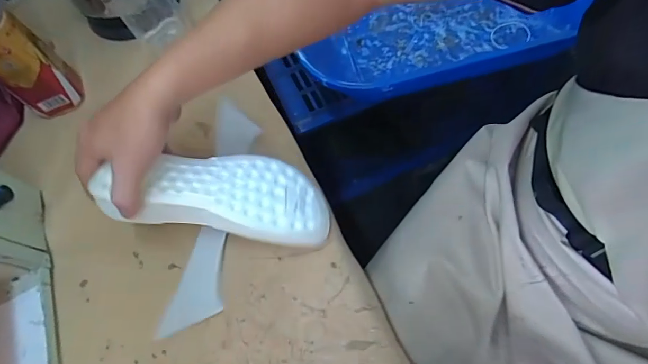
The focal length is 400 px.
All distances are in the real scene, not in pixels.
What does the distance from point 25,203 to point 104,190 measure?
149 millimetres

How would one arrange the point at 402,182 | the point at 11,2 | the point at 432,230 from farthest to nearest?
the point at 402,182
the point at 11,2
the point at 432,230

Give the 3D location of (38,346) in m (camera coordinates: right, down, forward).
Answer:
(-0.289, 0.167, 0.403)

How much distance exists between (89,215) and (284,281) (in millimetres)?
248

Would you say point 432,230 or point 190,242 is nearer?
point 190,242

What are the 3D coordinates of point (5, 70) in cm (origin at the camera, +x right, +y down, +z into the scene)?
(-36.3, -12.8, 45.5)

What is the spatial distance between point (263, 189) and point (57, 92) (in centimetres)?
31.8

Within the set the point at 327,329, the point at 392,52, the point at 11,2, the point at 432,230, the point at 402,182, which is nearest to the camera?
the point at 327,329

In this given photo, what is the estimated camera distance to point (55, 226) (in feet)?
1.538

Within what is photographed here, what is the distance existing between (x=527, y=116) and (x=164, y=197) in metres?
0.438

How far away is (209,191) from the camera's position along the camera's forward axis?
409mm

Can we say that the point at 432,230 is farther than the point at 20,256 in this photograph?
Yes

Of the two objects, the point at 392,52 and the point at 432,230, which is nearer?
the point at 432,230

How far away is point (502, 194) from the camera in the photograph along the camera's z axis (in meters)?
0.473

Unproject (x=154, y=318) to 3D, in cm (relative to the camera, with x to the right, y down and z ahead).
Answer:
(-18.3, 14.7, 42.9)

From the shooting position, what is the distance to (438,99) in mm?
1044

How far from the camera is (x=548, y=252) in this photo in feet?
1.425

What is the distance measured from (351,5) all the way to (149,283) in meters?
0.361

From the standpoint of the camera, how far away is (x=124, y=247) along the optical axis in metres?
0.459

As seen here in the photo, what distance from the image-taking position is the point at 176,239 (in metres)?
0.454

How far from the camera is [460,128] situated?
1123mm

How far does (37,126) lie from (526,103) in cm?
106.8

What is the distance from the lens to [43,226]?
0.472 meters
